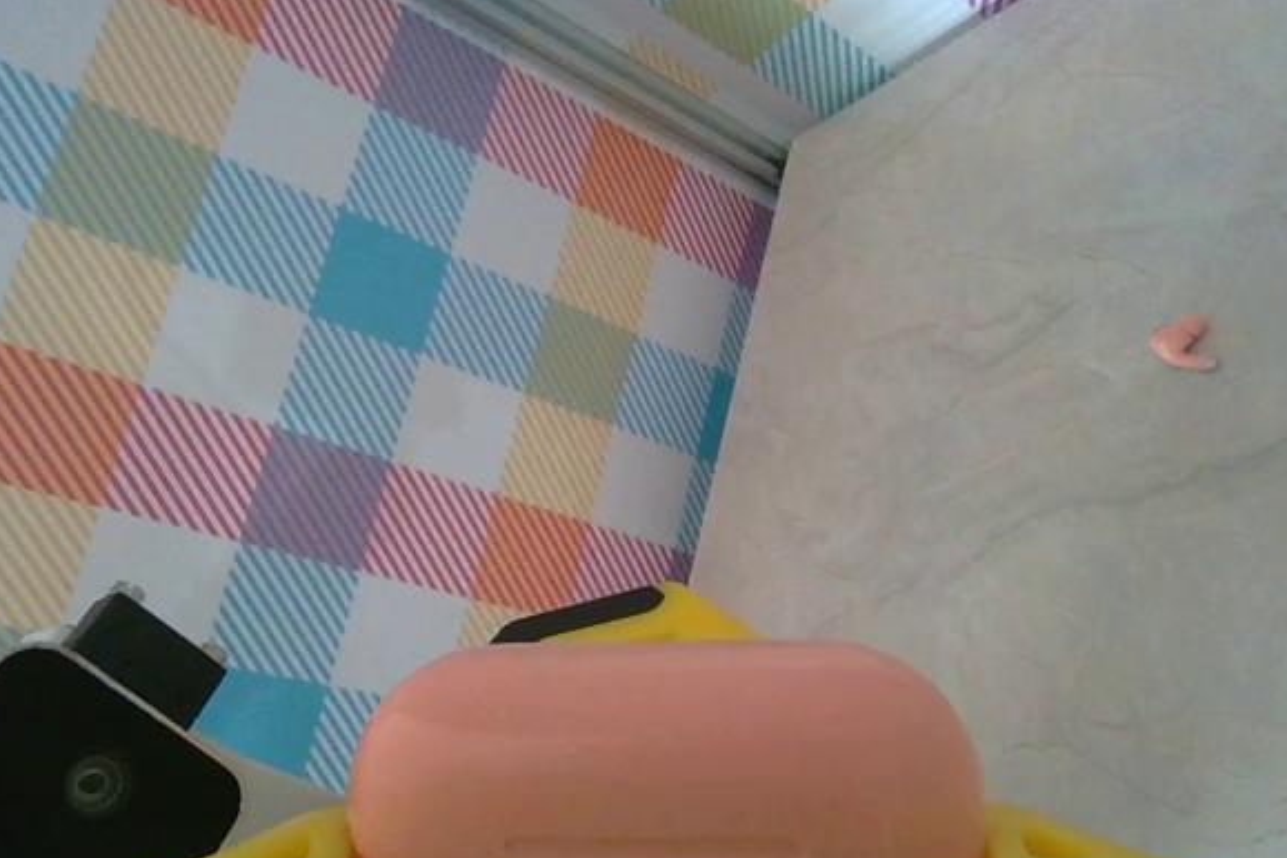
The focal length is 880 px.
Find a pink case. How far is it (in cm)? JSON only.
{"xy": [672, 850], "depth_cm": 7.4}
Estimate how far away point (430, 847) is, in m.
0.075
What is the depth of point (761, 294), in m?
0.754
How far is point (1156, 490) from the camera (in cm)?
40.0
